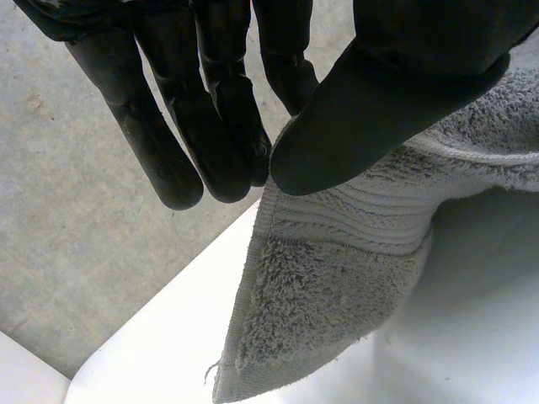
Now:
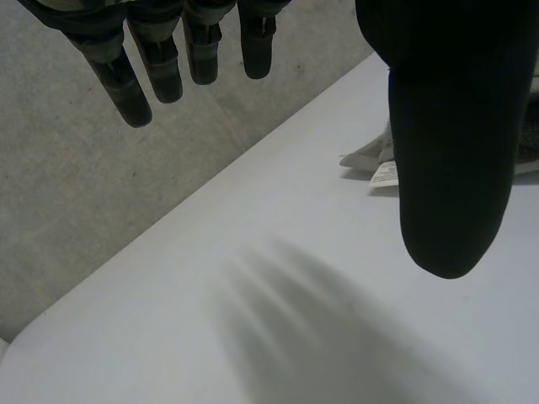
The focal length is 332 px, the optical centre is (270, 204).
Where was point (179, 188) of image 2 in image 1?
[214, 224]
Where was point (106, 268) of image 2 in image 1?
[152, 304]
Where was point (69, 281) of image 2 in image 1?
[119, 318]
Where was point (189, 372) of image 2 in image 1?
out of view
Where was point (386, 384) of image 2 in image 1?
out of view
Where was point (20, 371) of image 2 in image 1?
out of view
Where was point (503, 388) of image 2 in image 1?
out of view
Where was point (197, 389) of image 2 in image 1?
out of view
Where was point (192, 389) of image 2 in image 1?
out of view
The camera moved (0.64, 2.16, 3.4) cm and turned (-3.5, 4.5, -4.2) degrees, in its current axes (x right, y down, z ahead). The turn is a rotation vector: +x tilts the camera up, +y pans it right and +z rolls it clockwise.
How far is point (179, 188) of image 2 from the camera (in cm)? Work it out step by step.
Match in image 1: (214, 224)
Lens distortion: small
Corrected for the turn = (214, 224) rotated by (3.5, -4.5, 4.2) degrees = (186, 199)
Parallax in y = 199 - 188 = 11 px
Pixels from centre = 199 - 204 = -5 px
Depth = (focal length · move down - pixels from centre · move ahead) / parallax = (332 · 2.16 - (-5) · 3.4) / 11 = (717.12 - (-17)) / 11 = 734.12 / 11 = 66.7 cm
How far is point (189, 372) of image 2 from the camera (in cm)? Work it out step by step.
Match in image 1: out of view, so can't triangulate
Estimated depth ≈ 24.7 cm
